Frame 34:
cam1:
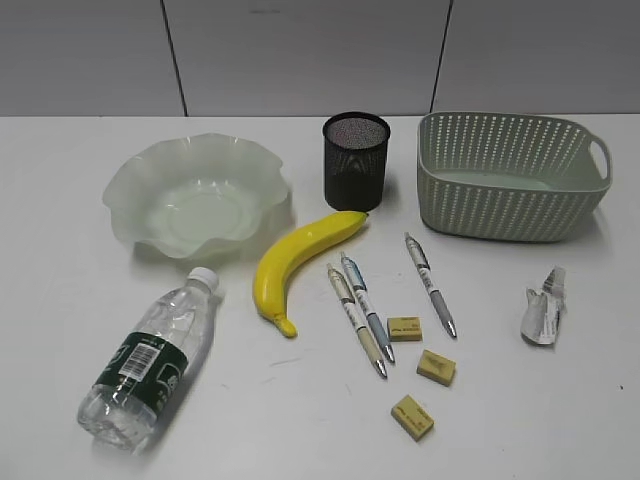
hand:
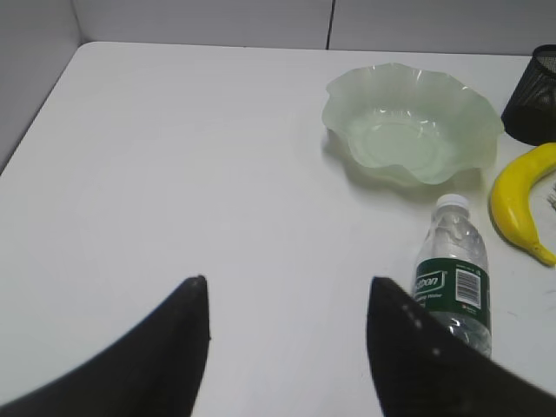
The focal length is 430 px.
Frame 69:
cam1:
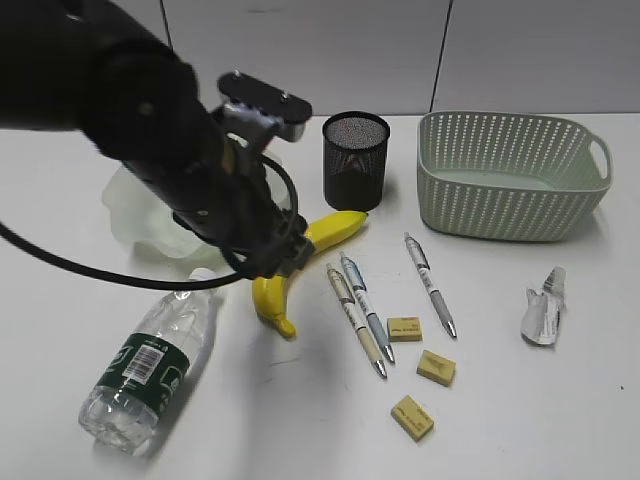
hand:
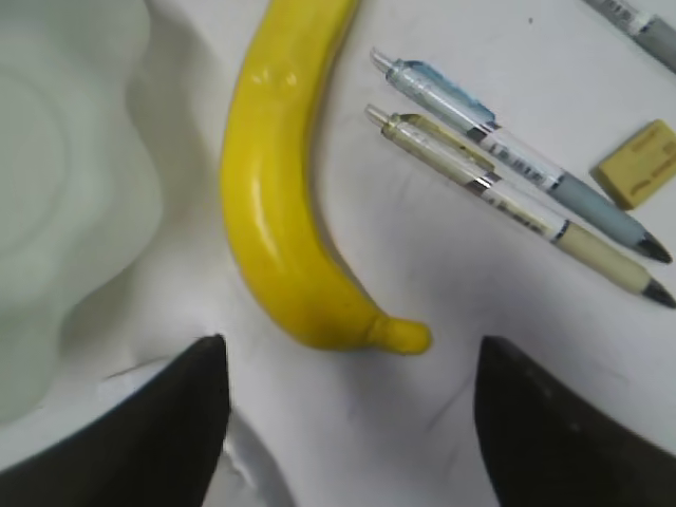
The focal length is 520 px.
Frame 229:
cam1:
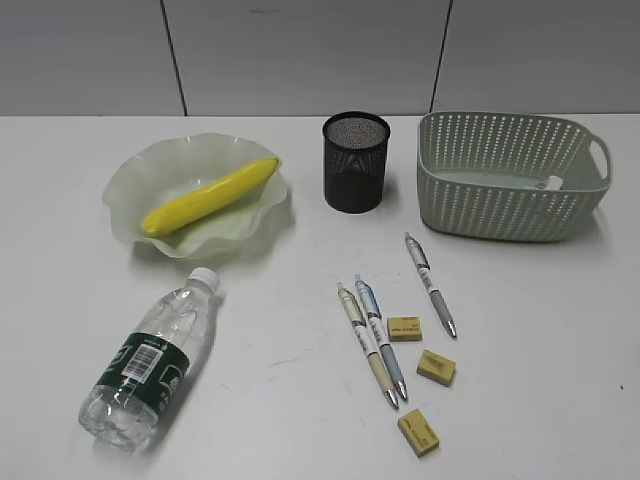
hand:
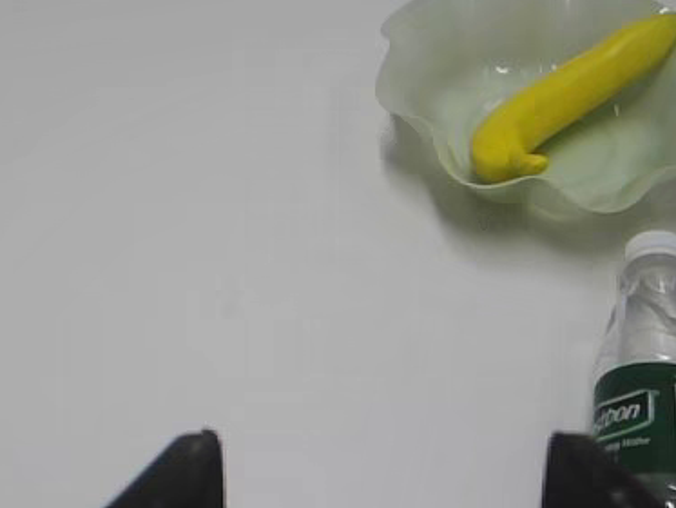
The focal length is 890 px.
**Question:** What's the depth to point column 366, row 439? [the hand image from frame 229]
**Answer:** 0.396 meters

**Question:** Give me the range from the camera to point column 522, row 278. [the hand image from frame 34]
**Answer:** 0.413 meters

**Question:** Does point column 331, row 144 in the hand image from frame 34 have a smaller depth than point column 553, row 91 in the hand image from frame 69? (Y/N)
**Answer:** N

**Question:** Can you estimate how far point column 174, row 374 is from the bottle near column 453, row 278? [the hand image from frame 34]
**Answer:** 0.296 meters

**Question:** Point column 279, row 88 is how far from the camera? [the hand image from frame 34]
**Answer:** 0.615 meters

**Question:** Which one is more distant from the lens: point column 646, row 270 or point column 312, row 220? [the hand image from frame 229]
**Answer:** Point column 312, row 220

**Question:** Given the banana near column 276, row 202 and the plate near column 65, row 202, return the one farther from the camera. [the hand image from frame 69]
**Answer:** The plate

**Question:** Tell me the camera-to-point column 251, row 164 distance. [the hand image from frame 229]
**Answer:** 0.522 meters

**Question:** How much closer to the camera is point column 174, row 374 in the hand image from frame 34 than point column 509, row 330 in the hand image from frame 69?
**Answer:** 0.127 meters

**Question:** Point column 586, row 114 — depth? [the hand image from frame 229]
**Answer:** 0.553 meters

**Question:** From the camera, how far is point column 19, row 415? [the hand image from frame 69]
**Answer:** 0.221 meters

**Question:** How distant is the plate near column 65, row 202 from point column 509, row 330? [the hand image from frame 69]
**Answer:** 0.197 meters

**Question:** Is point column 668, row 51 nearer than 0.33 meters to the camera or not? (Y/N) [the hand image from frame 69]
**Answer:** Y

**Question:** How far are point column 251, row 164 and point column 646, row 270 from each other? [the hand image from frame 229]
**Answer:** 0.233 meters

